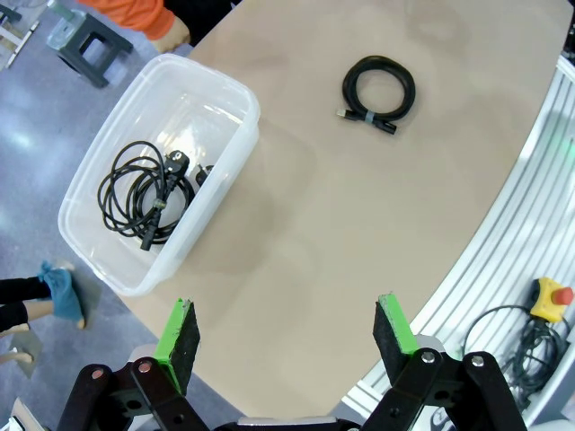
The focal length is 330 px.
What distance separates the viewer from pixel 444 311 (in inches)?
23.01

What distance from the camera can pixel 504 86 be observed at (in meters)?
0.468

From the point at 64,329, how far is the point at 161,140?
1.678 meters

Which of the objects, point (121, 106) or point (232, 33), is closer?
point (121, 106)

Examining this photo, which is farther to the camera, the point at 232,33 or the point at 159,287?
the point at 232,33

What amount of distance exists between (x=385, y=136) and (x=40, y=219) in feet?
6.691

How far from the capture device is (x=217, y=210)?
515mm

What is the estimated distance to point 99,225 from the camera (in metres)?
0.497

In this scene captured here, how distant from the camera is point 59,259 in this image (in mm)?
1578

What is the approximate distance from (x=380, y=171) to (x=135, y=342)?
1.513 meters

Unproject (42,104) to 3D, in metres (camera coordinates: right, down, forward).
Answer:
(-1.718, -0.831, 1.736)

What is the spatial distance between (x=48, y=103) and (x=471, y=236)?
2.468 meters

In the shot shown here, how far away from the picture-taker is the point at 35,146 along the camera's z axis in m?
1.702

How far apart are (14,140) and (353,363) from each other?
8.552ft

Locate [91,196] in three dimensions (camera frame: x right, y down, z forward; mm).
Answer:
(-321, -43, 470)

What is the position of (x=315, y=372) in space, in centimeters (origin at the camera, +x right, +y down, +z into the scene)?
(4.6, 23.2, 46.8)

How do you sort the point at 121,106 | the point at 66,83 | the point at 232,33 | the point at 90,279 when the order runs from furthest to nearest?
the point at 66,83 > the point at 90,279 > the point at 232,33 > the point at 121,106

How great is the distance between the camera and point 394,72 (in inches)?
19.15

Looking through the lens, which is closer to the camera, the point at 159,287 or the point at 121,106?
the point at 121,106

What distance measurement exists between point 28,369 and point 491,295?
100.83 inches

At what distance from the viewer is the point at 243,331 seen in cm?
49.0

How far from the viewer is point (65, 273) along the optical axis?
58.63 inches

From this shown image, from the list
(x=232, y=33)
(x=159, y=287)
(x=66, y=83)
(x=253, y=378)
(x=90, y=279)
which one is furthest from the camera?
(x=66, y=83)
